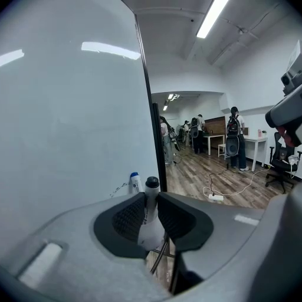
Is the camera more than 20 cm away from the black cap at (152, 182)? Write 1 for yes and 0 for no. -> 0
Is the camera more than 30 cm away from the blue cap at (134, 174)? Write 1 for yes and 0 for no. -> 0
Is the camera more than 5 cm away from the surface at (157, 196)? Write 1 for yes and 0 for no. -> 1
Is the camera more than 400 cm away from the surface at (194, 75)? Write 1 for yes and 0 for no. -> 0
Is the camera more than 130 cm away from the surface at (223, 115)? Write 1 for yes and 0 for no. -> 1
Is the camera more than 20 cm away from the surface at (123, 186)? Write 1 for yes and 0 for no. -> 0
